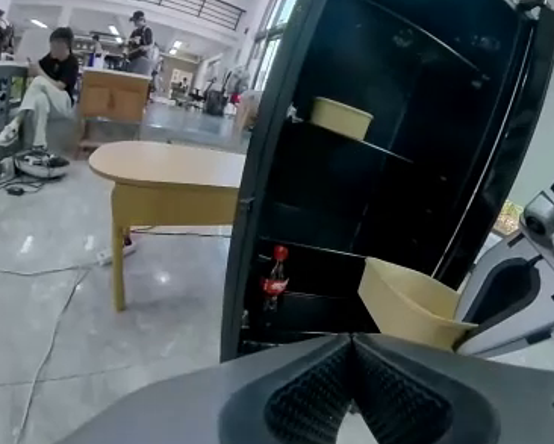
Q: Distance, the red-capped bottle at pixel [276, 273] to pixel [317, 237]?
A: They're about 204 mm apart.
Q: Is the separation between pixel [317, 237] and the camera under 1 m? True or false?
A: true
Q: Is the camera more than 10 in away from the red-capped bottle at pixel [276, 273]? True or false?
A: true
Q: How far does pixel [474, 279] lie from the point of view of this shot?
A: Around 146 mm.
